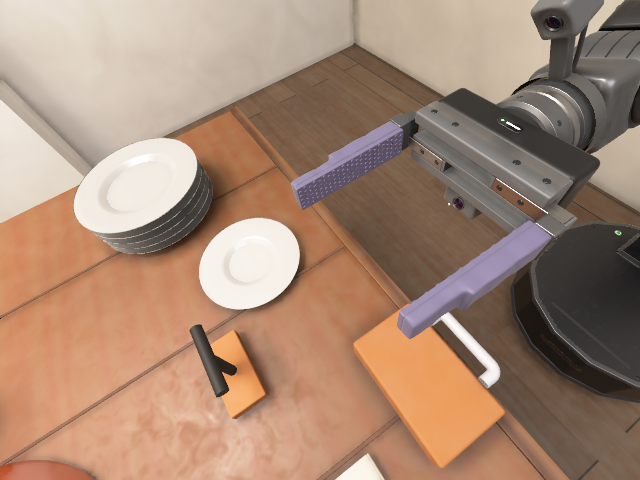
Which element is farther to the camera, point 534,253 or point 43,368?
point 43,368

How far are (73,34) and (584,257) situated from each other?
8.234 ft

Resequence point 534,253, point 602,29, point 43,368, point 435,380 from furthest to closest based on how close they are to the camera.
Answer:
1. point 43,368
2. point 435,380
3. point 602,29
4. point 534,253

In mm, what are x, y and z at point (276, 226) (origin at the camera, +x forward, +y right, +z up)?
(643, -89, 28)

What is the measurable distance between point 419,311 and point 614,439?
54.98 inches

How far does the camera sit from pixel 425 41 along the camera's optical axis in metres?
1.951

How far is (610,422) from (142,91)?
2731 millimetres

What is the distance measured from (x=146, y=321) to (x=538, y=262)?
1.225m

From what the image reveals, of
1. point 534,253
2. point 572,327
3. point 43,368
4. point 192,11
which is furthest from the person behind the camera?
point 192,11

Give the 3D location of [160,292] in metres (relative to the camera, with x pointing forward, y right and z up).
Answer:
(0.611, -0.310, -0.102)

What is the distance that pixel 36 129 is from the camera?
161.2 centimetres

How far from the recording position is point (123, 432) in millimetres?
486

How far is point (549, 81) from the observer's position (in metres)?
0.223

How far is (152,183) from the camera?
0.658 meters

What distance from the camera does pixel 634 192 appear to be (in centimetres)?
141.7

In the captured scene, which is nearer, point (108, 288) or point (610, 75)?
point (610, 75)

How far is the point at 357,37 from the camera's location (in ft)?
8.148

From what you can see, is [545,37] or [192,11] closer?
[545,37]

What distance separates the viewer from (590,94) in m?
0.208

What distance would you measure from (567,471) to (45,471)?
1365 mm

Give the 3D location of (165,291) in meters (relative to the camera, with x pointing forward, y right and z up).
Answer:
(0.610, -0.301, -0.100)

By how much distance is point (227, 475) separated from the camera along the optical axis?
0.440 metres

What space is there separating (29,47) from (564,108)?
2.260 meters
